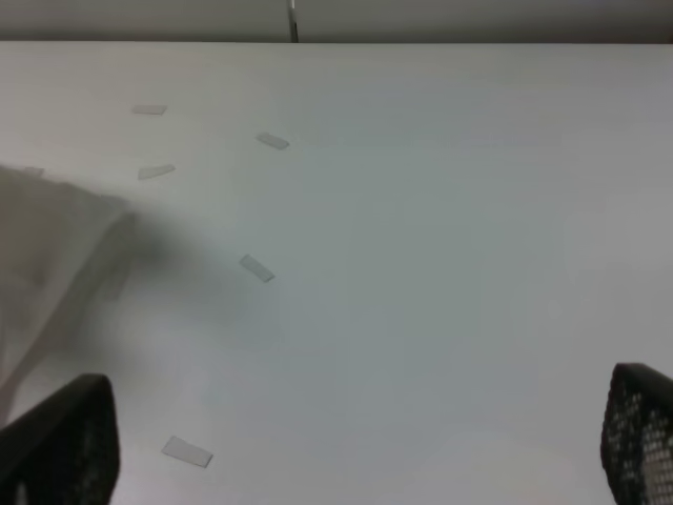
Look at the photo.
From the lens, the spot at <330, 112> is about 23.0 in away.
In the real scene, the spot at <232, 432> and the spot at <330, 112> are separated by 12.8 in, point to point.
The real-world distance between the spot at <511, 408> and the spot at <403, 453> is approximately 2.7 in.
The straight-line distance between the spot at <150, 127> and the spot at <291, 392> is 12.4 in.
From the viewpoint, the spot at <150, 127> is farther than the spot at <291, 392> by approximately 7.9 in.
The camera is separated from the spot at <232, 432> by 14.4 in.
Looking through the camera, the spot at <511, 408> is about 14.4 in away.
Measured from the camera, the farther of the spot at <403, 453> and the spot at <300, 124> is the spot at <300, 124>.
